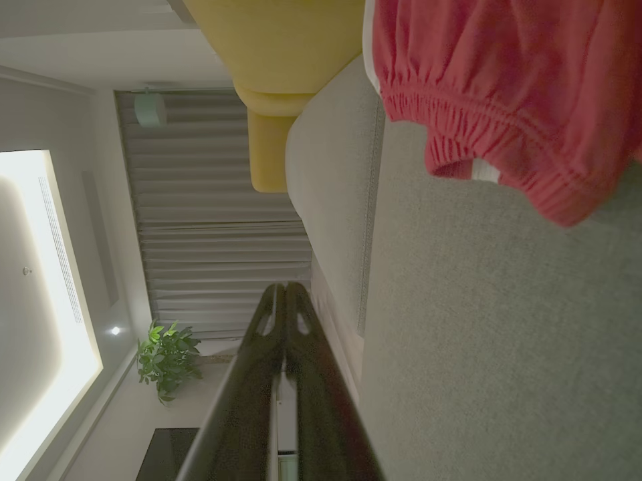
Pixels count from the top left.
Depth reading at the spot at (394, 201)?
0.33 m
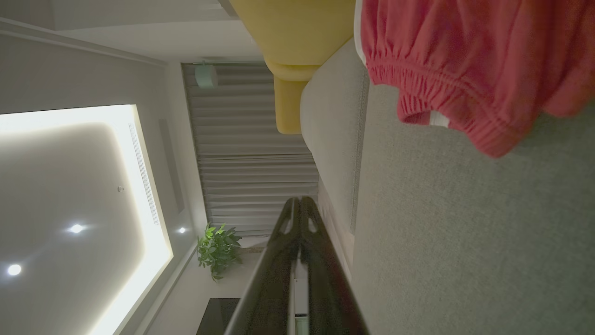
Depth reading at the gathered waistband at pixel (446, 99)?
0.11 m
